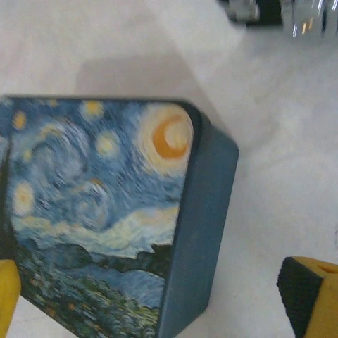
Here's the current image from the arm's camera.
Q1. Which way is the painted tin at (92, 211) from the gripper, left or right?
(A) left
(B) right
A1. A

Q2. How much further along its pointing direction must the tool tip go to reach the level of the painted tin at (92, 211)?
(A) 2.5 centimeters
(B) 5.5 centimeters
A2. B

